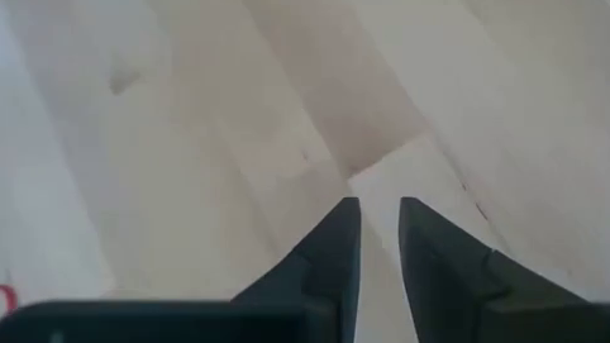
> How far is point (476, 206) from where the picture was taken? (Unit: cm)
17.9 cm
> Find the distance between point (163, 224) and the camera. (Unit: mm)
232 mm
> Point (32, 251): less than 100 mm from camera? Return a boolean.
false
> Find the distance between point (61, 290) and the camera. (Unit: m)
0.252 m
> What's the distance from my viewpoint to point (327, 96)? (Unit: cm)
20.5 cm
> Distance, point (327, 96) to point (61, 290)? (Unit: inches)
7.5 in
